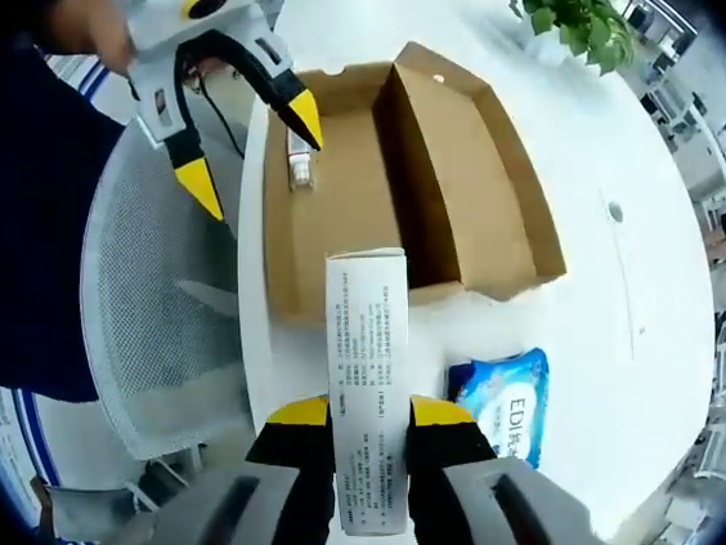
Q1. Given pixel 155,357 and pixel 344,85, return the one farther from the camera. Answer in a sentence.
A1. That would be pixel 344,85.

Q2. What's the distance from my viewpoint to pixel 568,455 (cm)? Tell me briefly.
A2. Roughly 23.1 cm from the viewpoint.

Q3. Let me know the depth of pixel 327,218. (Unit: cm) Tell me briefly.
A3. Depth: 31.2 cm.

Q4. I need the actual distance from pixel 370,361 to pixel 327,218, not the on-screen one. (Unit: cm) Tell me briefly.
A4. approx 24.7 cm

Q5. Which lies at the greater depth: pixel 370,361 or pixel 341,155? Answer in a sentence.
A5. My answer is pixel 341,155.

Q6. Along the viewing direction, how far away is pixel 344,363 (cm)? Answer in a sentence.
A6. It's 8.9 cm away.

